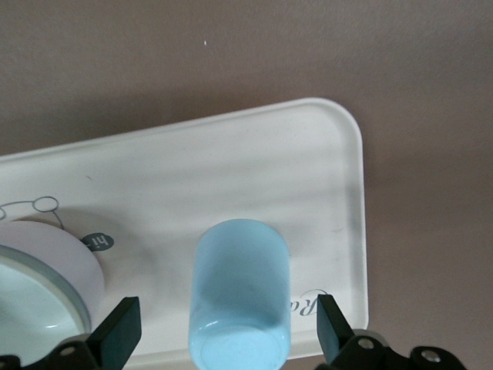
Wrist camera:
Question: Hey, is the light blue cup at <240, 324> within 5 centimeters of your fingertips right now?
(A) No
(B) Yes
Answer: (B)

